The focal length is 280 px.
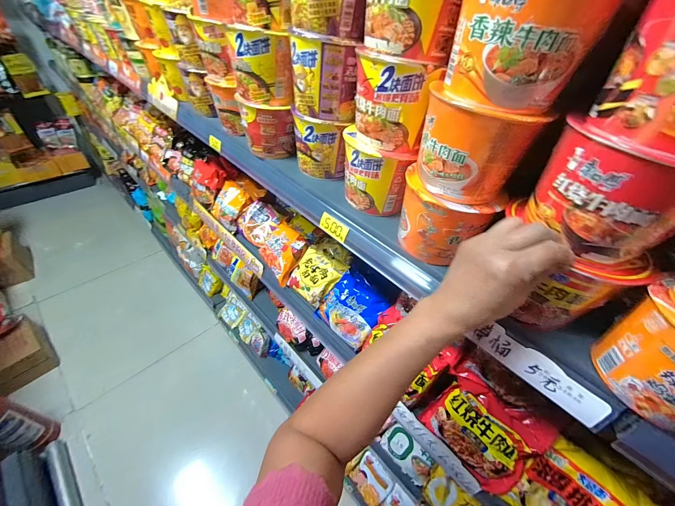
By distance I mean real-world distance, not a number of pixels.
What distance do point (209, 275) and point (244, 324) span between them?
1.286 ft

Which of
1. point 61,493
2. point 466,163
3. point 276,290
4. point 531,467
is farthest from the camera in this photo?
point 61,493

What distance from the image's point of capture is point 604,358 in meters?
0.308

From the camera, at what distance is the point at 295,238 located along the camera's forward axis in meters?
0.811

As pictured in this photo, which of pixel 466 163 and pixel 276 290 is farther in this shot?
pixel 276 290

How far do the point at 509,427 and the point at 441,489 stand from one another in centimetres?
39.2

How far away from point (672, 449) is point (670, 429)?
0.061ft

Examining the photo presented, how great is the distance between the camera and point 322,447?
290 mm

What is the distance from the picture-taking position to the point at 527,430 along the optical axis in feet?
1.565

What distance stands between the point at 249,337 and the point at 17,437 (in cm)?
95.0

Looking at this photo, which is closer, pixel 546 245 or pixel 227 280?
pixel 546 245

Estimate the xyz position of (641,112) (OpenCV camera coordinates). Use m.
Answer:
(0.219, -0.101, 0.205)

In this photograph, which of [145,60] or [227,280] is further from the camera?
[227,280]

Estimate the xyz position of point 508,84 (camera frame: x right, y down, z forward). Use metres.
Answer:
(0.149, -0.147, 0.248)

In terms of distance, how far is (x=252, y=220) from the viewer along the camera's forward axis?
924 millimetres

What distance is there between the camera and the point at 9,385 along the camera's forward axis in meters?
1.351

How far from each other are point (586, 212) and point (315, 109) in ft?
1.280

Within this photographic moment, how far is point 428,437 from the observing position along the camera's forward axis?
58.0 cm

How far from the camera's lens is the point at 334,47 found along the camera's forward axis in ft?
1.308

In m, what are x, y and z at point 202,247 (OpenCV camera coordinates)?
(-0.655, -0.027, 1.381)

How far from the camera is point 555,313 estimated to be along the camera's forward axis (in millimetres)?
316

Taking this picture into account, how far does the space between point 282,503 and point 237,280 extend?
3.440ft

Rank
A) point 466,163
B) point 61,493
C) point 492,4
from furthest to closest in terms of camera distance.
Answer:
point 61,493 → point 466,163 → point 492,4
